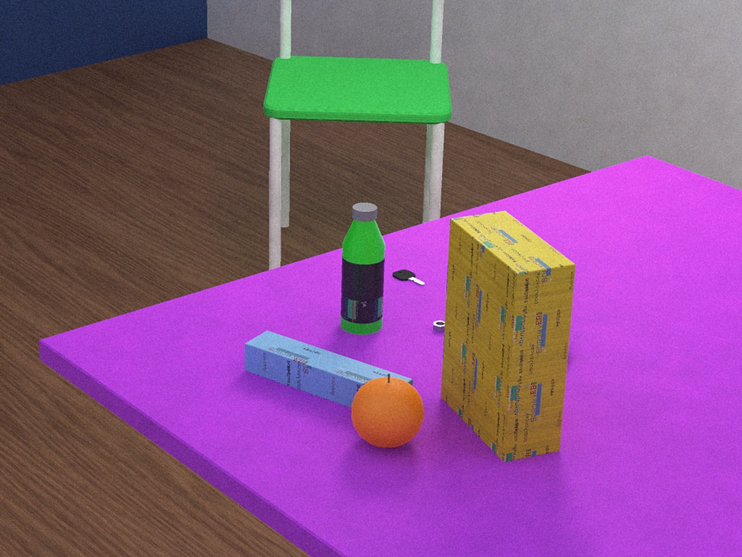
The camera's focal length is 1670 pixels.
The bottle located at (362, 273) or the box located at (506, 333): which one is nearer the camera? -> The box is closest.
What's the z-distance of the point at (649, 405) from the camera? I need it in metres. -> Around 1.92 metres.
What's the distance to the key located at (406, 276) from the camera position? I need it in metres. -> Roughly 2.22 metres.
How far away from the viewer does the point at (488, 443) sit? I need it in metres. -> Its depth is about 1.82 metres.
camera to the point at (560, 368) distance pls
I need it in metres. -> It's about 1.77 metres away.
Hey, which is nearer the camera, the point at (690, 86) or the point at (505, 406)? -> The nearer one is the point at (505, 406).
Depth reading at the point at (492, 189)? I need it in metres. -> That's 4.68 metres.
If you stretched a string from the key located at (406, 276) straight to the box located at (506, 333), how long would it be? I need it in metres. -> I'd say 0.49 metres.
